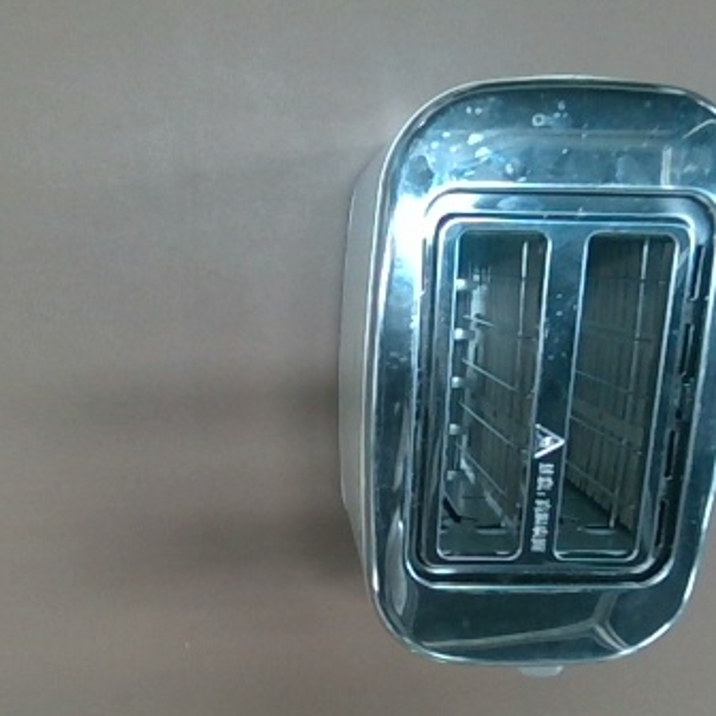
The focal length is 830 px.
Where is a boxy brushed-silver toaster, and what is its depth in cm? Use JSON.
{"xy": [546, 263], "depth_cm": 33.4}
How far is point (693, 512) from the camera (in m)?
0.359
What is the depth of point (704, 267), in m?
0.333
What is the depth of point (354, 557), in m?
0.556
